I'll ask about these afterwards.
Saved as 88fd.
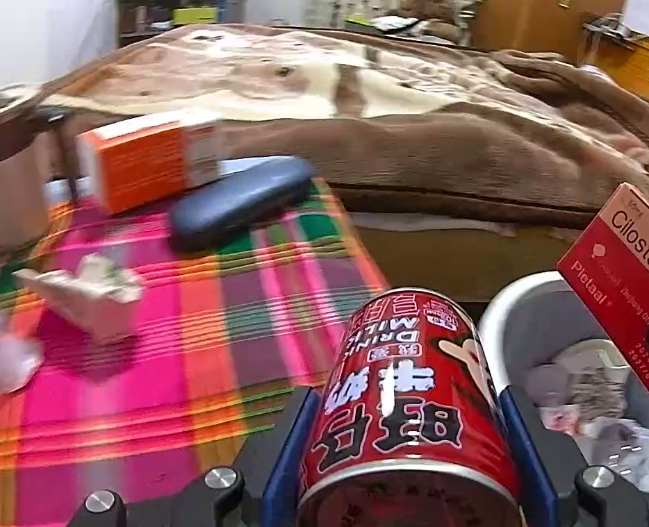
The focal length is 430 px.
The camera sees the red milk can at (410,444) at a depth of 76 mm.
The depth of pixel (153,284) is 300 mm.
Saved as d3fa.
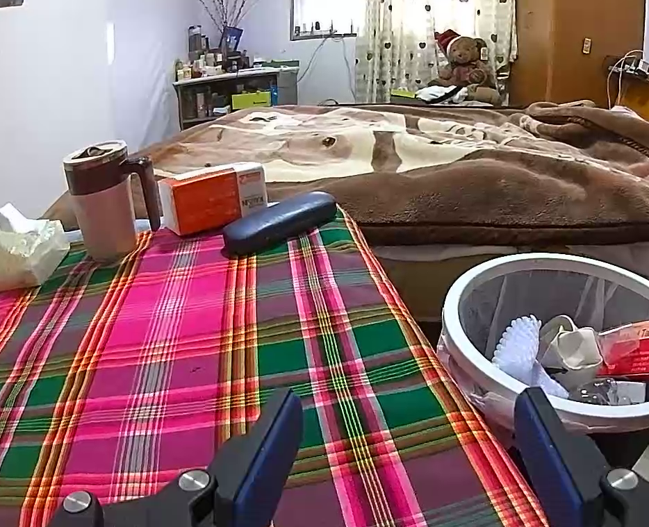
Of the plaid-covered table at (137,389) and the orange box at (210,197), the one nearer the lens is the plaid-covered table.
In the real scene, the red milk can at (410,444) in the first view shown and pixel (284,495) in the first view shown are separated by 30 mm, point to point.
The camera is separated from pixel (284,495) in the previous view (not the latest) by 81 mm.
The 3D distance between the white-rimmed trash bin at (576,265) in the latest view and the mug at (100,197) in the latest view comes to 540 mm.
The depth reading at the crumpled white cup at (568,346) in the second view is 317 mm.
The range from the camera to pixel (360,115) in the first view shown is 831 mm.
